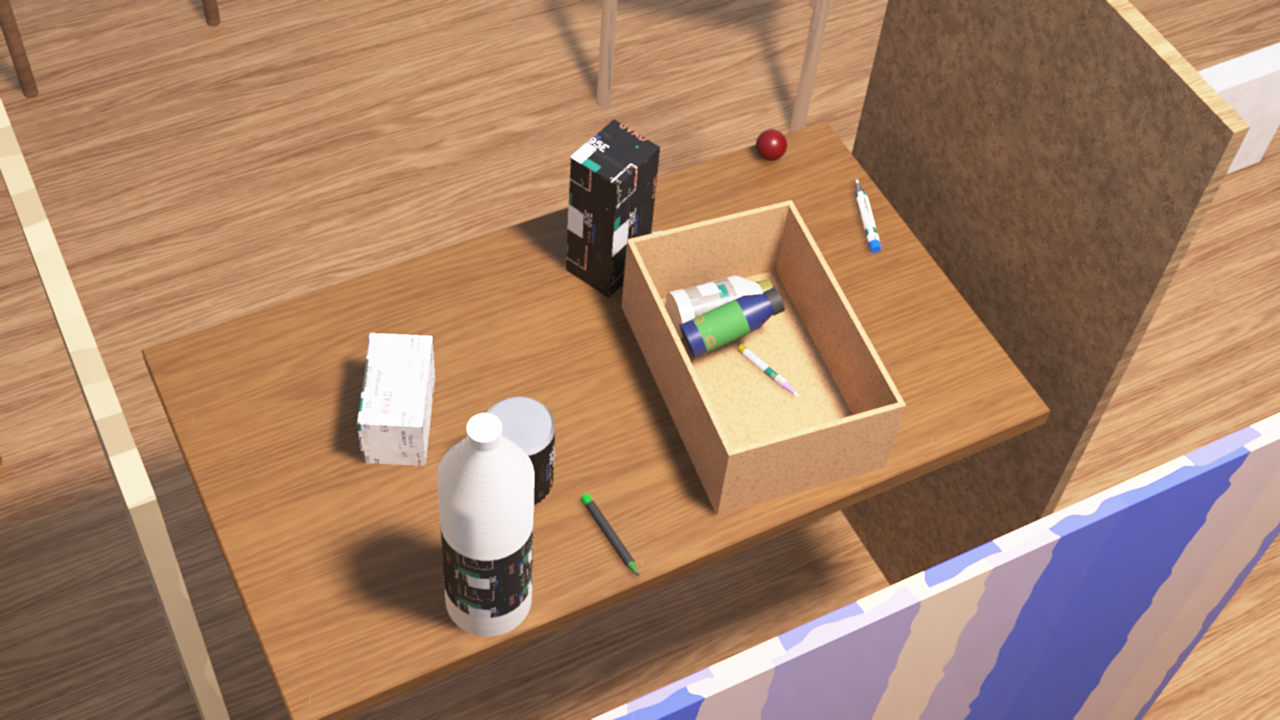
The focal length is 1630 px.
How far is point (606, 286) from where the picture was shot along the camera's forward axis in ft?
6.236

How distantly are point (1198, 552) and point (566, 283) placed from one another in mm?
783

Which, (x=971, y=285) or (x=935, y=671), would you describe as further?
(x=971, y=285)

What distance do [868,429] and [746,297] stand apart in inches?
8.57

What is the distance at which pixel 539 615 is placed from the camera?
1.663 meters

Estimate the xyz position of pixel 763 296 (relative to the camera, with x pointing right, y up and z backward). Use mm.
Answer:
(138, 71, -1827)

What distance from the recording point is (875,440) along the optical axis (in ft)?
5.702

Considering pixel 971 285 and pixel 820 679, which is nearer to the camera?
pixel 820 679

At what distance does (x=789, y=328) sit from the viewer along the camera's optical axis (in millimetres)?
1901

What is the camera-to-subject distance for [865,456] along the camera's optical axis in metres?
1.759

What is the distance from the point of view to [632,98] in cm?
319.4

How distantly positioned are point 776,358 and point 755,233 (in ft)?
0.479

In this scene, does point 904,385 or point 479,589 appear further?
point 904,385

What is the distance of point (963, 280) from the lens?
6.769 feet

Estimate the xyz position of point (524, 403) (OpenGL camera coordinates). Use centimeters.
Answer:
(-11.9, -4.5, -168.4)

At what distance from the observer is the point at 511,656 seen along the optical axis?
8.098 feet

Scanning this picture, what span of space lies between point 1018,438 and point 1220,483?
702 mm
